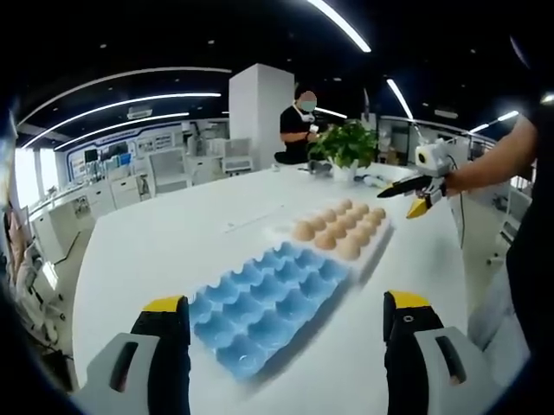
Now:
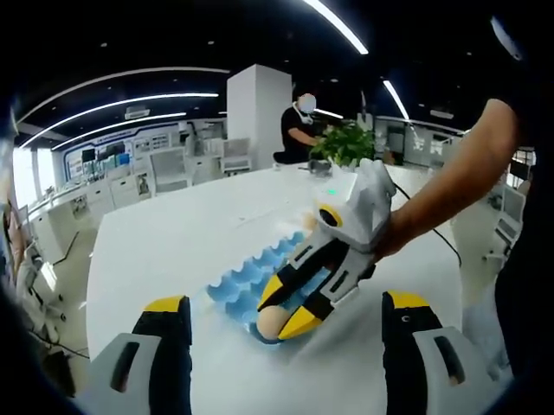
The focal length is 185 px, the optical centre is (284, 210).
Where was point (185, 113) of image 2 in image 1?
[188, 113]
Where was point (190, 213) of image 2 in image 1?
[181, 218]
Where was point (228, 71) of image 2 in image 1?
[230, 70]
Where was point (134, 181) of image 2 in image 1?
[135, 181]
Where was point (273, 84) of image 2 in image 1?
[276, 83]
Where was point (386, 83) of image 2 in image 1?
[390, 82]
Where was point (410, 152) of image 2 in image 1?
[414, 152]
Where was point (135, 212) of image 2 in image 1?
[128, 215]
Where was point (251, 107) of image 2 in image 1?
[253, 107]
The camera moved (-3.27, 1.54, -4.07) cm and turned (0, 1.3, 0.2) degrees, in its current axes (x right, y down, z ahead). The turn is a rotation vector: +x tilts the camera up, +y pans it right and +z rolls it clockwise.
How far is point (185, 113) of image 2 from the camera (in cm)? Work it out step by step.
Same point in image 1: (188, 113)
Lens distortion: too large to triangulate
Estimated depth ≈ 545.8 cm
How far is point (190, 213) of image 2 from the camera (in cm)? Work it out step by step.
Same point in image 1: (181, 218)
Lens distortion: too large to triangulate
Estimated depth ≈ 56.8 cm
